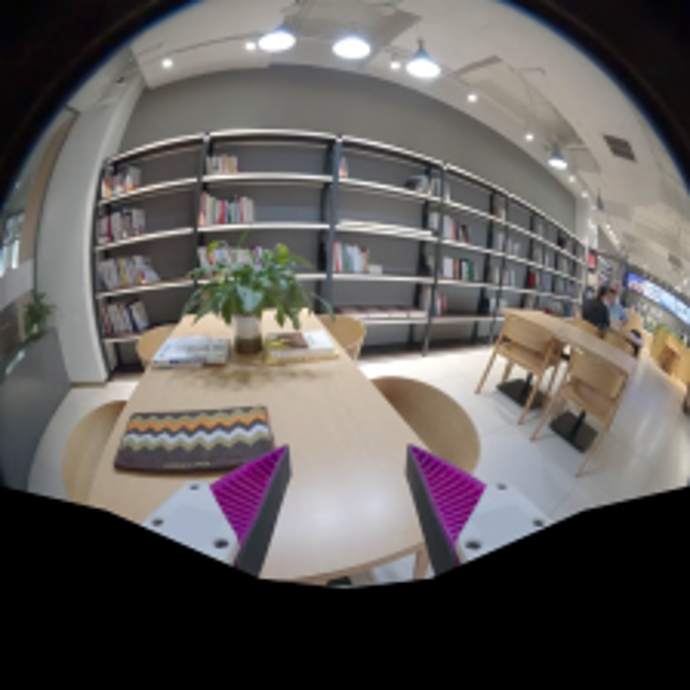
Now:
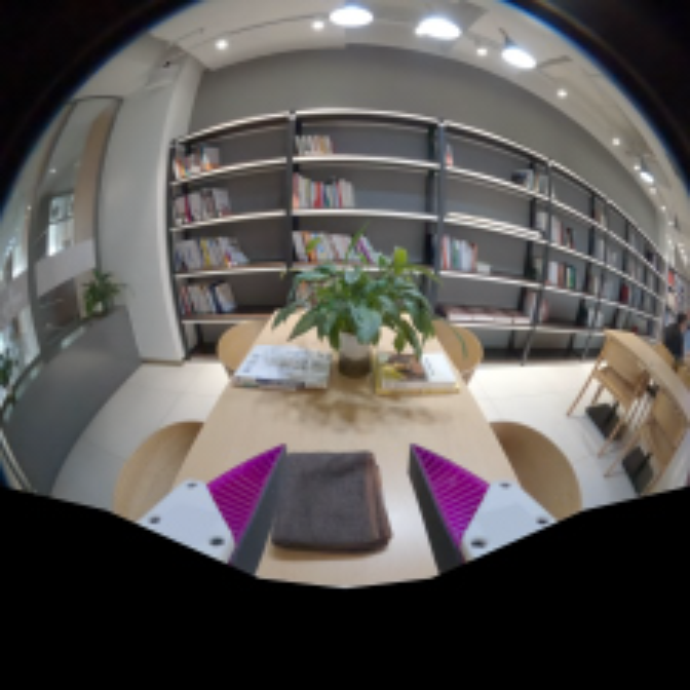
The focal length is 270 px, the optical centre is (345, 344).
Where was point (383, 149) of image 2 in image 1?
[283, 166]
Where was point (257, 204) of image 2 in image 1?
[168, 223]
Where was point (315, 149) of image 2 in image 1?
[223, 168]
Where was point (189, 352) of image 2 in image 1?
[111, 373]
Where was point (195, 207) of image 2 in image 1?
[116, 227]
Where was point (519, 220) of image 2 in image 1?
[411, 222]
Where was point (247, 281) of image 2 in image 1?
[159, 298]
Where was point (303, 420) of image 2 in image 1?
[207, 385]
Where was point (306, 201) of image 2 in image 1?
[211, 218]
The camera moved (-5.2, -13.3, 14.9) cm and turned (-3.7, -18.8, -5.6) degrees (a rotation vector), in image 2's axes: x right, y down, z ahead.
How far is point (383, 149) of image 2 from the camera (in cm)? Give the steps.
Match in image 1: (283, 166)
Lens distortion: too large to triangulate
Estimated depth: about 167.9 cm
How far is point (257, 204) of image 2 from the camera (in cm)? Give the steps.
Match in image 1: (168, 223)
Lens distortion: too large to triangulate
Estimated depth: about 189.4 cm
